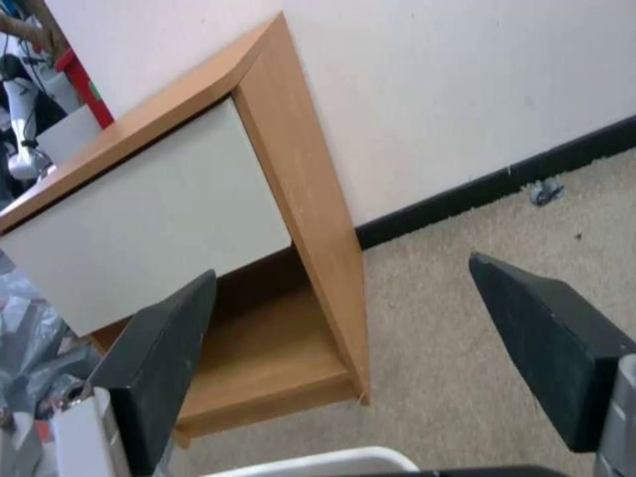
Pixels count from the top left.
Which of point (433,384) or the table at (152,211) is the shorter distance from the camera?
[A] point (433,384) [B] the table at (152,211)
B
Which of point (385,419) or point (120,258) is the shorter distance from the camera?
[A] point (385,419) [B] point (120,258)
B
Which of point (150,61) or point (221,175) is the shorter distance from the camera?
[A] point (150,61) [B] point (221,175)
B
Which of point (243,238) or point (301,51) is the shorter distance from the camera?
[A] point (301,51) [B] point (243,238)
B
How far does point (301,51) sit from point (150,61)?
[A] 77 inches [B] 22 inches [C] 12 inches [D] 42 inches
C
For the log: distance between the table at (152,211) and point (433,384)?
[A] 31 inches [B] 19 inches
B
